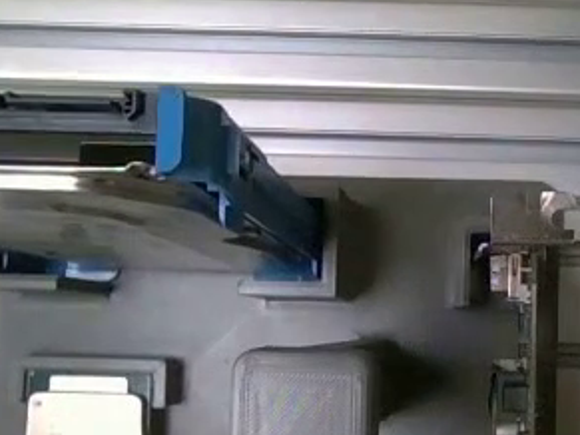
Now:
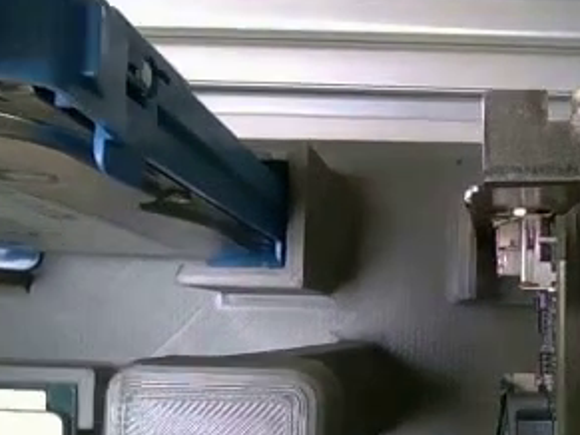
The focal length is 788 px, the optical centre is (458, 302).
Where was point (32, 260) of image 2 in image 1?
[112, 273]
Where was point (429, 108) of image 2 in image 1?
[430, 151]
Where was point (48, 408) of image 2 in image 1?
[129, 391]
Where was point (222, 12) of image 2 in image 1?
[262, 73]
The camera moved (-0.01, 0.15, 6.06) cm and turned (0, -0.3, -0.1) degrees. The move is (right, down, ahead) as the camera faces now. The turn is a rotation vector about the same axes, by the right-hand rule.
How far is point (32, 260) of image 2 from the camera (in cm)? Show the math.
Match in image 1: (112, 273)
Lens distortion: small
With the camera's turn undone = (112, 273) rotated by (0, 0.3, 0.1) degrees = (117, 272)
Shift in x = 117 - 32 = 85 px
Pixels from centre = 117 - 458 = -341 px
Depth = (focal length × move right - pixels from centre × move ahead) / shift = (788 × (-0.01) - (-341) × 6.06) / 85 = (-7.88 - (-2066.46)) / 85 = 2058.58 / 85 = 24.2 cm
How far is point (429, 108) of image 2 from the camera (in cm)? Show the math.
Match in image 1: (430, 151)
Lens distortion: small
With the camera's turn undone = (430, 151) rotated by (0, 0.3, 0.1) degrees = (434, 151)
Shift in y = 151 - 108 = 43 px
Pixels from centre = 151 - 302 = -151 px
Depth = (focal length × move down - pixels from centre × move ahead) / shift = (788 × 0.15 - (-151) × 6.06) / 43 = (118.2 - (-915.06)) / 43 = 1033.26 / 43 = 24.0 cm
